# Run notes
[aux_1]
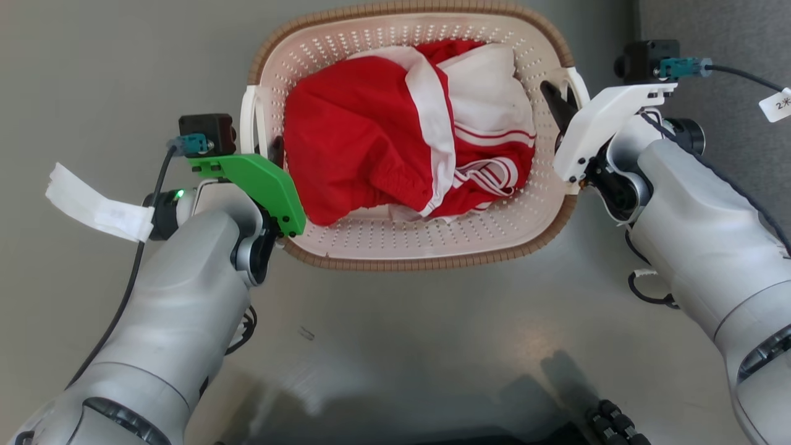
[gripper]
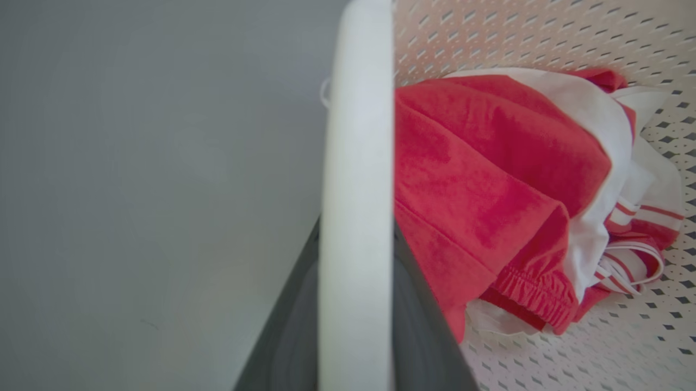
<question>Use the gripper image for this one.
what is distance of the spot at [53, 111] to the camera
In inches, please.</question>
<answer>about 7.4 inches</answer>
